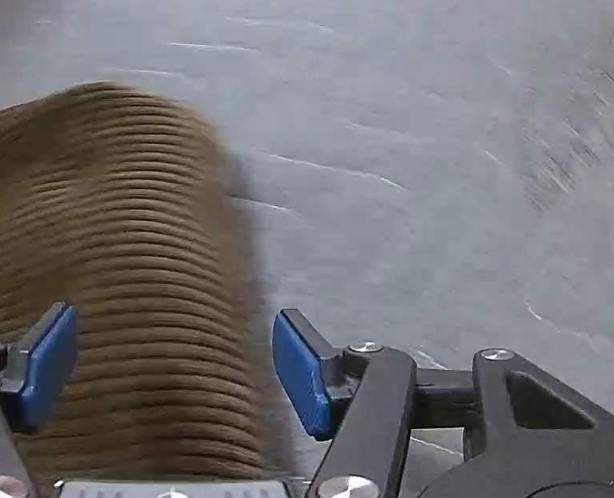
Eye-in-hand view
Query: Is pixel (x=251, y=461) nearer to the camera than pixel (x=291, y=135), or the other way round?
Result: Pixel (x=251, y=461) is nearer the lens.
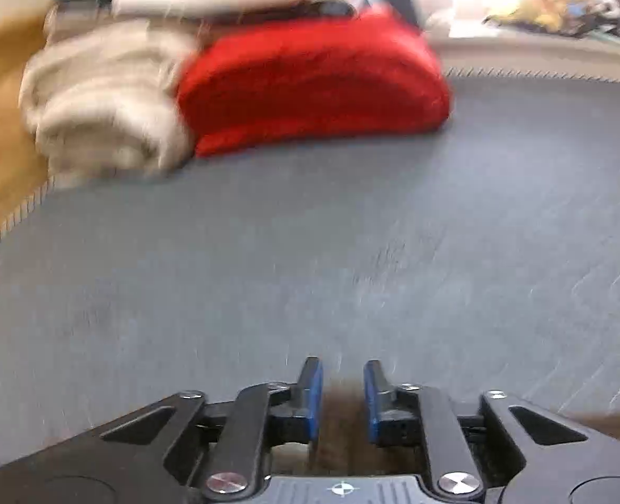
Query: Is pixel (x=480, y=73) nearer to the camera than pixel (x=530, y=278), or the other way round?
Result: Pixel (x=530, y=278) is nearer the lens.
